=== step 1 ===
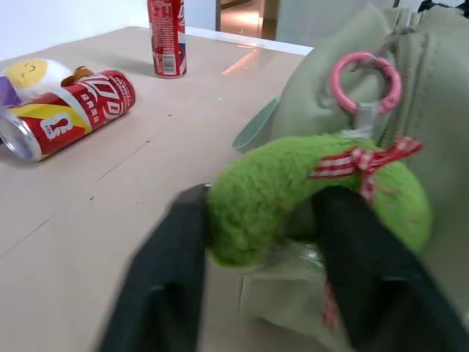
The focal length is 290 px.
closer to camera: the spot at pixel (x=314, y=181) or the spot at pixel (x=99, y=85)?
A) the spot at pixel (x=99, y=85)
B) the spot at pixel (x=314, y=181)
B
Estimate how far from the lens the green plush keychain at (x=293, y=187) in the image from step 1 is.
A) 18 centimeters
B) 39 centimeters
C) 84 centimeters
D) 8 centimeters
D
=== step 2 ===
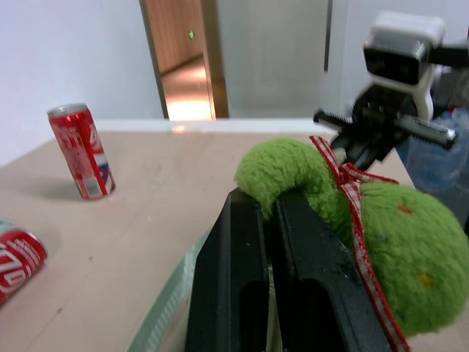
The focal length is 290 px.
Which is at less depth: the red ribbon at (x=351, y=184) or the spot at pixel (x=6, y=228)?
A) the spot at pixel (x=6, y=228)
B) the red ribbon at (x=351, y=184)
B
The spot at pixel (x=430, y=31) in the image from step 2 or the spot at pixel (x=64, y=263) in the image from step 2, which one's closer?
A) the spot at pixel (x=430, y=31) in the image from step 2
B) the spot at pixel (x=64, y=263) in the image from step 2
A
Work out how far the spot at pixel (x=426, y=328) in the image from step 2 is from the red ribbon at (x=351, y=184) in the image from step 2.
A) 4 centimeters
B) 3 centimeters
A
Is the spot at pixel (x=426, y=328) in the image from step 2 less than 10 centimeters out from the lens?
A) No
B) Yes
B
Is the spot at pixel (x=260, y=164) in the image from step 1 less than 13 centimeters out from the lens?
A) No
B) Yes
B
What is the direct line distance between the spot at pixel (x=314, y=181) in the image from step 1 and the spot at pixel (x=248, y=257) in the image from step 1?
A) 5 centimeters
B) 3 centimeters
B
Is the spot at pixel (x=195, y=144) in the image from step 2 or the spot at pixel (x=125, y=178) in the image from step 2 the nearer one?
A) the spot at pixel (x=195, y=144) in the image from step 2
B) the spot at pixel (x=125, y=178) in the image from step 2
B
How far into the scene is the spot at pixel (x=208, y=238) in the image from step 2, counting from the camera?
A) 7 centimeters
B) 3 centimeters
A
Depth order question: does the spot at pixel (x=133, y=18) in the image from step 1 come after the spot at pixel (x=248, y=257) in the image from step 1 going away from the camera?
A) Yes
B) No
A
